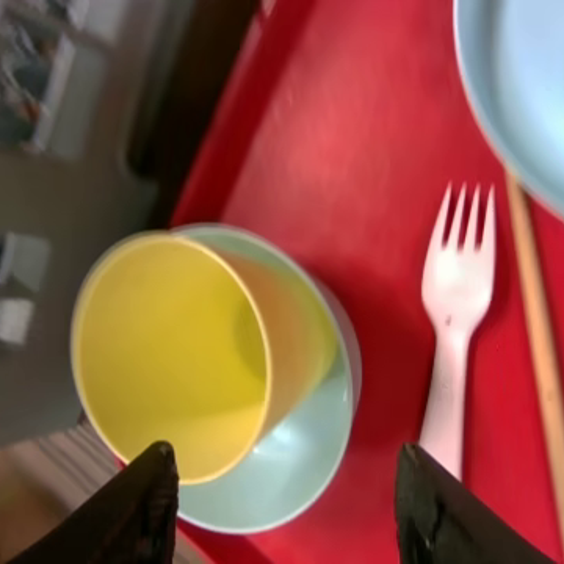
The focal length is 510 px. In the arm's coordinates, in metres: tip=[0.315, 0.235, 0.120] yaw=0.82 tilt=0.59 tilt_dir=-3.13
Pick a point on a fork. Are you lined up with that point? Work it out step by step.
Fork: at (458, 273)
Going straight down, the gripper lands at: (415, 362)
Gap right in the picture ≈ 0.018 m
Gap up in the picture ≈ 0.037 m
Picture right, in the arm's axes = (cos(yaw), sin(yaw)) = (cos(0.82), sin(0.82)) = (0.682, 0.731)
Picture up, in the arm's axes = (-sin(yaw), cos(yaw)) = (-0.731, 0.682)
Move = gap right × picture right + gap up × picture up = 0.018 × (0.682, 0.731) + 0.037 × (-0.731, 0.682) = (-0.015, 0.038) m
New position = tip + move = (0.315, 0.235) + (-0.015, 0.038) = (0.300, 0.273) m
Distance to move = √((-0.015)² + 0.038²) = 0.041 m
Lined up (within 0.02 m)? 0.041 ≥ 0.02, so no
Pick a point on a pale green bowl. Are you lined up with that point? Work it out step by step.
Pale green bowl: at (243, 503)
Going straight down, the gripper lands at: (415, 362)
Gap right in the picture ≈ -0.062 m
Gap up in the picture ≈ -0.057 m
Picture right, in the arm's axes = (cos(yaw), sin(yaw)) = (cos(0.82), sin(0.82)) = (0.682, 0.731)
Picture up, in the arm's axes = (-sin(yaw), cos(yaw)) = (-0.731, 0.682)
Move = gap right × picture right + gap up × picture up = -0.062 × (0.682, 0.731) + (-0.057) × (-0.731, 0.682) = (-0.001, -0.084) m
New position = tip + move = (0.315, 0.235) + (-0.001, -0.084) = (0.314, 0.151) m
Distance to move = √((-0.001)² + (-0.084)²) = 0.084 m
Lined up (within 0.02 m)? 0.084 ≥ 0.02, so no
